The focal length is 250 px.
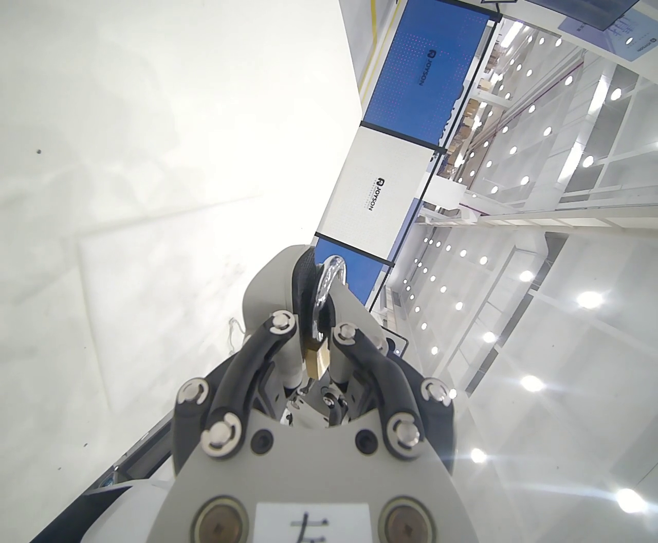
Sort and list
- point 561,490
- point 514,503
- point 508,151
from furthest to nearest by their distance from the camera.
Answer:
1. point 508,151
2. point 514,503
3. point 561,490

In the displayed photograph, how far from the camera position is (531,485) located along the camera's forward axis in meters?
5.06

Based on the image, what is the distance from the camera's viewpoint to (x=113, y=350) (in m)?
0.20

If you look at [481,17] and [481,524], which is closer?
[481,17]

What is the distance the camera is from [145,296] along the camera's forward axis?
0.686ft

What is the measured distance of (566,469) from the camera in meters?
4.52

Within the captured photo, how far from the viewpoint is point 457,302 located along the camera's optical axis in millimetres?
10149

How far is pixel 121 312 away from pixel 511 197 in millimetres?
11532

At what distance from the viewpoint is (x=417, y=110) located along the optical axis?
2522mm

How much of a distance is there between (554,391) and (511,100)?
37.152ft

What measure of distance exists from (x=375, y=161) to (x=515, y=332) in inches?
293.17

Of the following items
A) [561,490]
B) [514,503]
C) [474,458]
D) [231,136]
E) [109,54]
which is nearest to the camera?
[109,54]

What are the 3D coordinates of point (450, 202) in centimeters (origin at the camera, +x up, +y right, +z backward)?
(289.8, 546.8, -1013.7)

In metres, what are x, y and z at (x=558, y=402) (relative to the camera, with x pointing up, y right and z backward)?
(-3.045, 5.532, -5.261)

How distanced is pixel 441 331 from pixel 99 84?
1184.6cm

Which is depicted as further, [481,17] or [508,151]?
[508,151]

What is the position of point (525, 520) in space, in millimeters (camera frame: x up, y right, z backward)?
(-5606, 4647, -4814)

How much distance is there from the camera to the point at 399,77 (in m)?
2.50

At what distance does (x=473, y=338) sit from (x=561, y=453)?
165.43 inches

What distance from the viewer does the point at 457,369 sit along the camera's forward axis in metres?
8.81

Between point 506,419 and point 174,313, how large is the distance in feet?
29.51

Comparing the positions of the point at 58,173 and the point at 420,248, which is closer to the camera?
the point at 58,173

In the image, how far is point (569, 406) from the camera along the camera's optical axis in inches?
195.91
